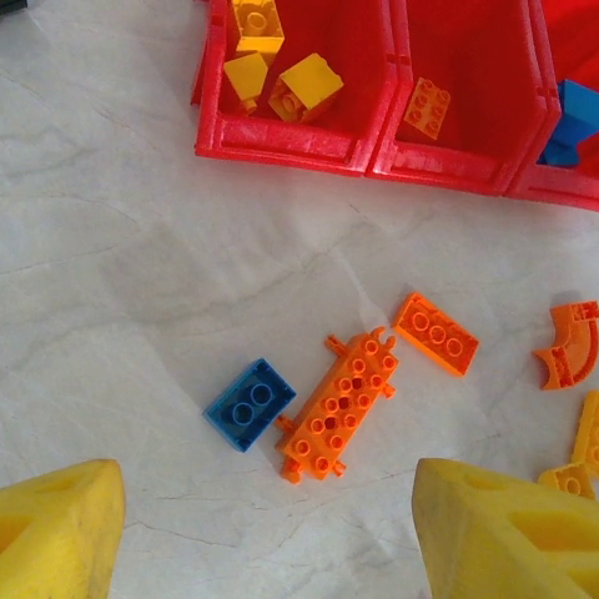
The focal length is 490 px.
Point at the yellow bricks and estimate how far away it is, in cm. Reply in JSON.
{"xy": [290, 81], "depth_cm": 33.7}
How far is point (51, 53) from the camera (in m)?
0.327
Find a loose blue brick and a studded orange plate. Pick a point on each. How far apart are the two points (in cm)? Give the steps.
Loose blue brick: pixel (250, 403), depth ≈ 29.7 cm
Studded orange plate: pixel (340, 403), depth ≈ 31.8 cm
Gap across the image ≈ 5.8 cm
Depth gap = 31.8 − 29.7 = 2.1 cm
Straight-line distance = √(gap across the image² + depth gap²) = √(5.8² + 2.1²) = 6.2 cm
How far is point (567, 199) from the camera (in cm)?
39.6
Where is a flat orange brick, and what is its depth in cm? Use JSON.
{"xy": [436, 333], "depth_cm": 35.9}
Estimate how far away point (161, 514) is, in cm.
28.3
